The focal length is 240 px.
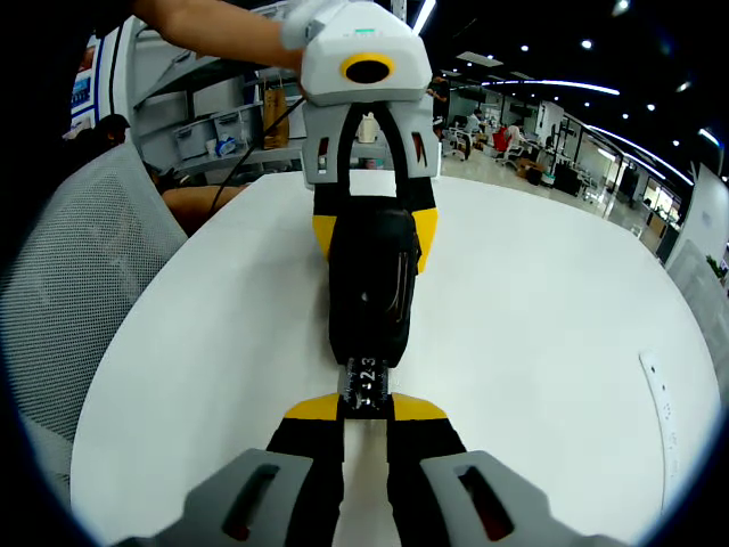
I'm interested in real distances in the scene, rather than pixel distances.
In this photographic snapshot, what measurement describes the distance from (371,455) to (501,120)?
6398 mm

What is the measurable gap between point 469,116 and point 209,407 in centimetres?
526.4

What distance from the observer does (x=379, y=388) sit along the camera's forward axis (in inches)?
4.49

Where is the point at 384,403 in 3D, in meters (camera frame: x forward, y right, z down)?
(0.110, 0.008, 0.061)

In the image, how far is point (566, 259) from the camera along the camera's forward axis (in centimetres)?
25.5

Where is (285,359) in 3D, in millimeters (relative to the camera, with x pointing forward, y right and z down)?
(149, -57, 52)

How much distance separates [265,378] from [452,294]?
16.1cm

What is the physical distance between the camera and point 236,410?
0.385 feet

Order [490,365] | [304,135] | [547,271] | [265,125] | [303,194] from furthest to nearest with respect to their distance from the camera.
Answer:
[304,135] > [265,125] > [303,194] > [547,271] > [490,365]

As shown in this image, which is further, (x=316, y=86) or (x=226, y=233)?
(x=226, y=233)

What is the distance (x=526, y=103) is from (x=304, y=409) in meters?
6.69

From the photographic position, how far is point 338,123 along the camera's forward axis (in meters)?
0.14

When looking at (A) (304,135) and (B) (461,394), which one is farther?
(A) (304,135)

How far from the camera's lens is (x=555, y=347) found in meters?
0.15

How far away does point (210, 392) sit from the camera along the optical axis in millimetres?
123

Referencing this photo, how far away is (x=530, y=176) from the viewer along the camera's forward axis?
3.31 metres

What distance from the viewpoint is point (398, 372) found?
14.5 cm

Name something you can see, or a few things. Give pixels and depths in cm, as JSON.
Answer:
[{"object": "blade", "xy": [368, 380], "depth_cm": 11.6}]
